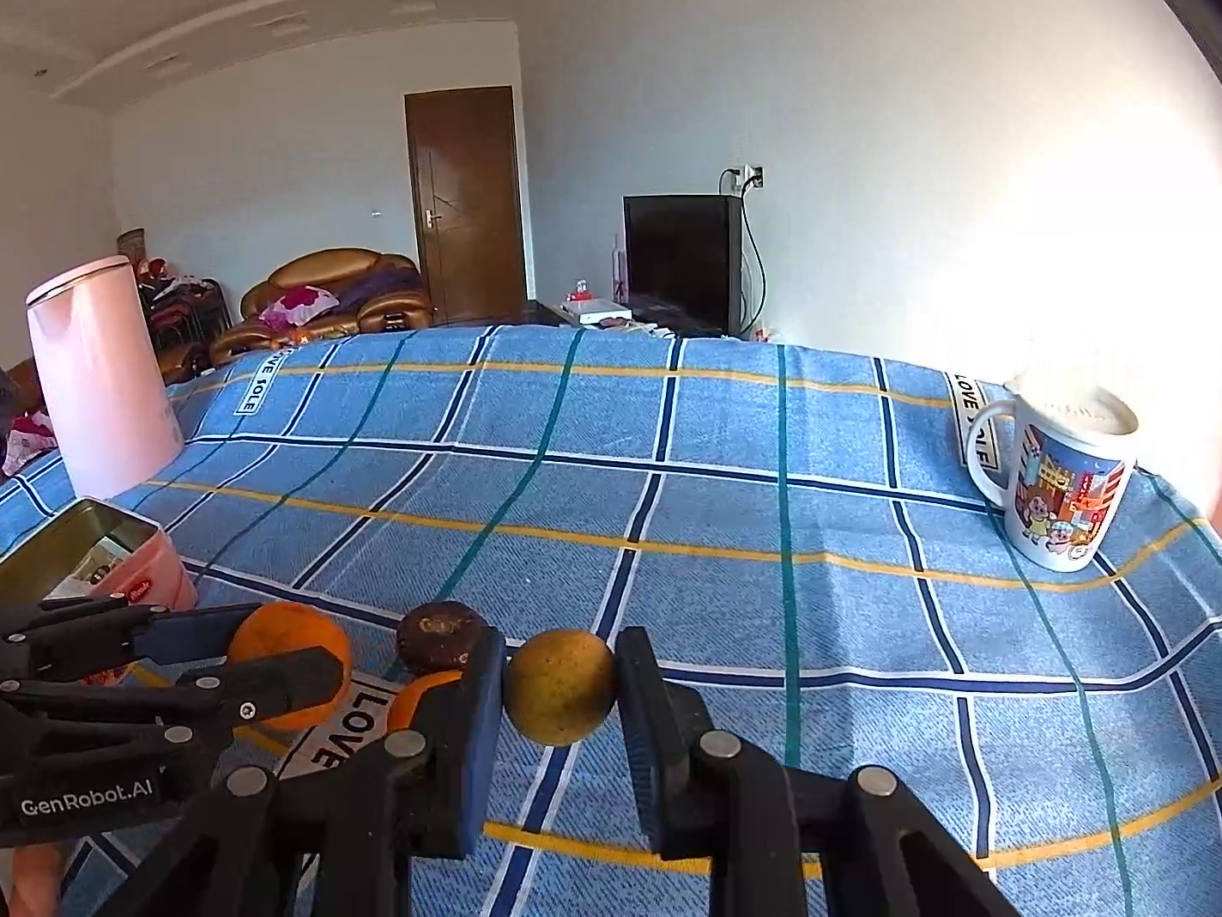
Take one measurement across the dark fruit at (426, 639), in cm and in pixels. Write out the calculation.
Physical span ≈ 3.5 cm
Edge pixels: (395, 646), (485, 628)
Apparent span = √((485 - 395)² + (646 - 628)²) = 92 px
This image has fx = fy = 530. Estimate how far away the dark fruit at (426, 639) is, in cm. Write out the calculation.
Distance = focal length · physical span / apparent span = 530 · 3.5 / 92 = 20.2 cm
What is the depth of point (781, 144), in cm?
117.5
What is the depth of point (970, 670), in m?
0.165
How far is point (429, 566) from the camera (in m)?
0.258
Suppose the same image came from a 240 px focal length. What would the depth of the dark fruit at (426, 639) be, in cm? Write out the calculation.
Distance = focal length · physical span / apparent span = 240 · 3.5 / 92 = 9.1 cm
